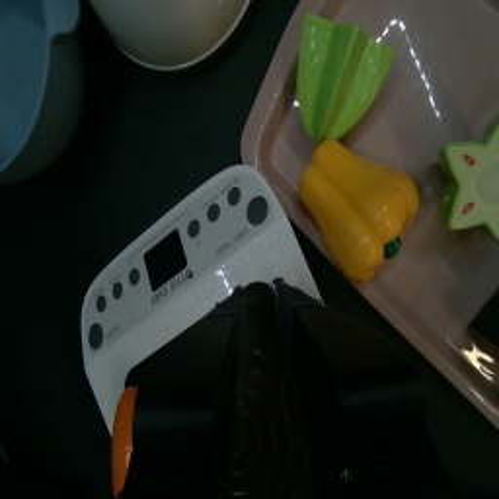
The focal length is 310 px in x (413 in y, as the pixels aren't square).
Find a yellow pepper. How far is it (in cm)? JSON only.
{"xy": [363, 205], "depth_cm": 15.0}
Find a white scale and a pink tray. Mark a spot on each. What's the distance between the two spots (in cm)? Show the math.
White scale: at (186, 264), depth ≈ 18.0 cm
Pink tray: at (418, 295), depth ≈ 18.5 cm
Difference in the image plane ≈ 14.0 cm
Depth difference = 18.5 - 18.0 = 0.5 cm
Distance = √(difference in the image plane² + depth difference²) = √(14.0² + 0.5²) = 14.0 cm
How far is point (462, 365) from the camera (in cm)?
17.9
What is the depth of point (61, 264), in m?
0.242
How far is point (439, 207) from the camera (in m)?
0.179
